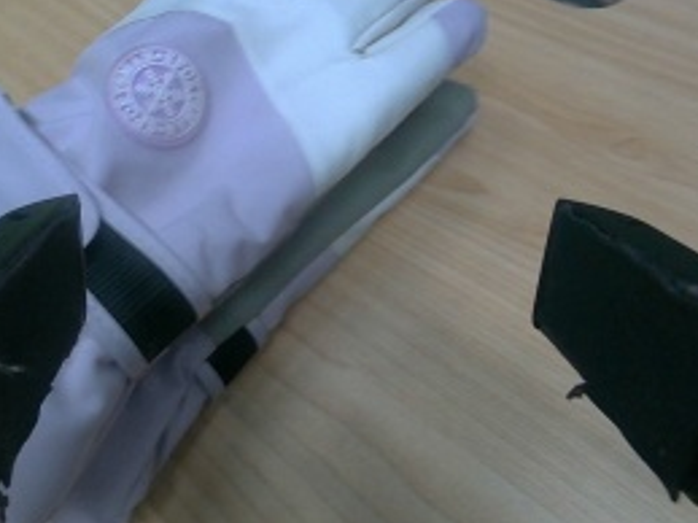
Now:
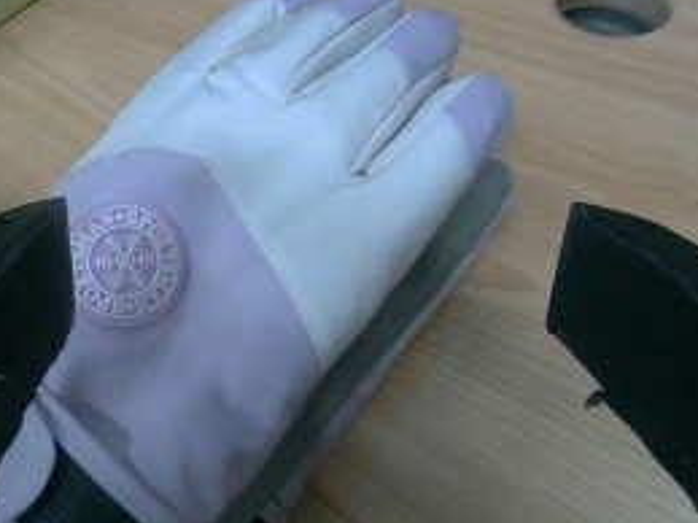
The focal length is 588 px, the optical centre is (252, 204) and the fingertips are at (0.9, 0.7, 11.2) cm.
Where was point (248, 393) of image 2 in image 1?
[255, 203]
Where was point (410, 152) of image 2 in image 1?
[402, 42]
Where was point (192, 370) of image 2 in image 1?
[210, 182]
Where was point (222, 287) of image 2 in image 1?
[237, 125]
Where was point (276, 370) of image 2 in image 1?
[278, 187]
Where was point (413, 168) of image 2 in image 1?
[403, 54]
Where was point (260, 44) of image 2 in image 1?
out of view
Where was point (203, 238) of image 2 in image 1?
[223, 87]
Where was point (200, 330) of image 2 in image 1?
[218, 155]
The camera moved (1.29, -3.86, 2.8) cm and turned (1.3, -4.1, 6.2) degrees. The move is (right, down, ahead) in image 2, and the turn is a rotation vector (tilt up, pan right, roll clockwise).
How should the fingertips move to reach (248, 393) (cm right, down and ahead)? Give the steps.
Same point in image 1: (255, 203)
Lens distortion: small
Corrected for the turn = (255, 203) rotated by (-1.3, 4.1, -6.2) degrees = (298, 214)
Shift in y = 214 - 393 = -179 px
Pixels from centre = 214 - 204 = 10 px
Depth = (focal length * move down - pixels from centre * move ahead) / shift = (588 * (-3.86) - 10 * 2.8) / (-179) = (-2269.68 - 28) / (-179) = -2297.68 / (-179) = 12.8 cm
Right of the camera = (x - centre x) * depth / focal length = (248 - 252) * 12.8 / 588 = -0.1 cm
Down from the camera = (y - centre y) * depth / focal length = (393 - 204) * 12.8 / 588 = 4.1 cm
Offset = (right, down, depth) - fingertips = (-0.1, 4.1, 12.8) - (0.9, 0.7, 11.2) = (-1.0, 3.4, 1.6) cm
If I closed now, would that point be between the fingertips? no
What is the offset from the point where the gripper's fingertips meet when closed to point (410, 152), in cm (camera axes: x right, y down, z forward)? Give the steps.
Same point in image 1: (402, 42)
Lens distortion: small
Corrected for the turn = (402, 42) rotated by (-1.3, 4.1, -6.2) degrees = (428, 35)
Shift in y = 35 - 152 = -117 px
Pixels from centre = 35 - 204 = -169 px
Depth = (focal length * move down - pixels from centre * move ahead) / shift = (588 * (-3.86) - (-169) * 2.8) / (-117) = (-2269.68 - (-473.2)) / (-117) = -1796.48 / (-117) = 15.4 cm
Right of the camera = (x - centre x) * depth / focal length = (410 - 252) * 15.4 / 588 = 4.1 cm
Down from the camera = (y - centre y) * depth / focal length = (152 - 204) * 15.4 / 588 = -1.4 cm
Offset = (right, down, depth) - fingertips = (4.1, -1.4, 15.4) - (0.9, 0.7, 11.2) = (3.2, -2.1, 4.2) cm
If I closed now, would that point be between the fingertips? no
